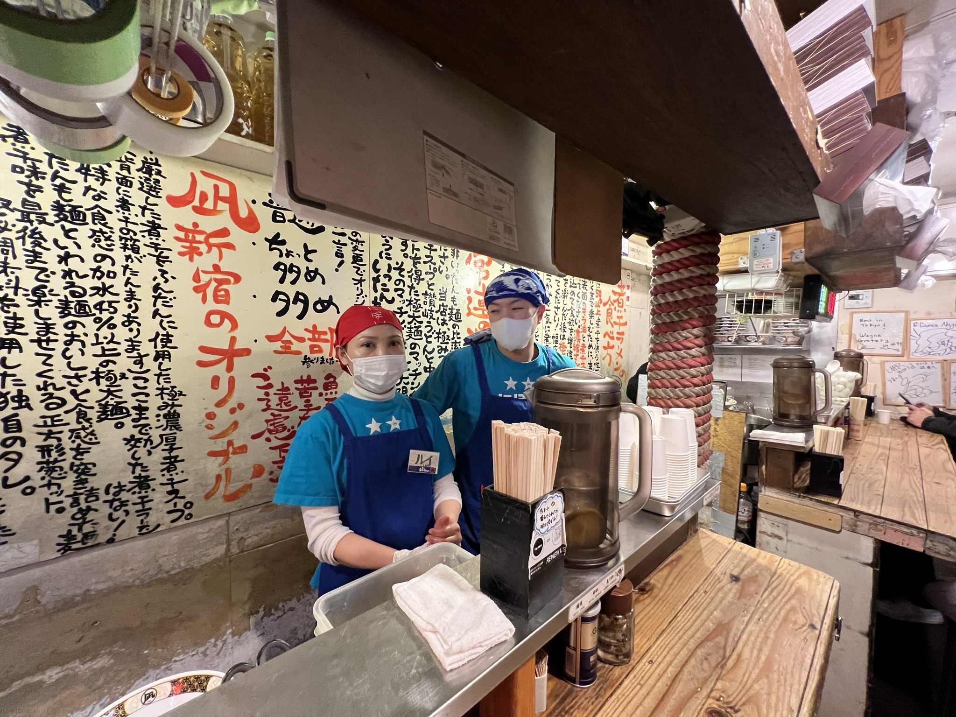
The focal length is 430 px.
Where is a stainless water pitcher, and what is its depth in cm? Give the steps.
Position in the image: (591, 458)
Endpoints: (579, 368), (604, 563)
Apparent size = √((604 − 579)² + (563 − 368)²) = 197 px
Real size ≈ 26.3 cm
Depth = focal length × real size / apparent size = 430 × 26.3 / 197 = 57.4 cm
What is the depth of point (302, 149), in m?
0.346
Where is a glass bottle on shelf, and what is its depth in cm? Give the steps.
Position in the image: (232, 69)
Endpoints: (218, 15), (249, 137)
Apparent size = √((249 − 218)² + (137 − 15)²) = 126 px
Real size ≈ 23.5 cm
Depth = focal length × real size / apparent size = 430 × 23.5 / 126 = 80.2 cm
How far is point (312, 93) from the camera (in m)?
0.351
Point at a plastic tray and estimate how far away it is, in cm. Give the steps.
Position in the image: (381, 585)
Endpoints: (315, 618), (459, 547)
Apparent size = √((459 − 315)² + (618 − 547)²) = 161 px
Real size ≈ 22.3 cm
Depth = focal length × real size / apparent size = 430 × 22.3 / 161 = 59.6 cm
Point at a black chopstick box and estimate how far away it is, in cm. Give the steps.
Position in the image: (522, 550)
Endpoints: (520, 500), (525, 618)
Apparent size = √((525 − 520)² + (618 − 500)²) = 118 px
Real size ≈ 12.7 cm
Depth = focal length × real size / apparent size = 430 × 12.7 / 118 = 46.3 cm
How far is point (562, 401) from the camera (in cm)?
56.0
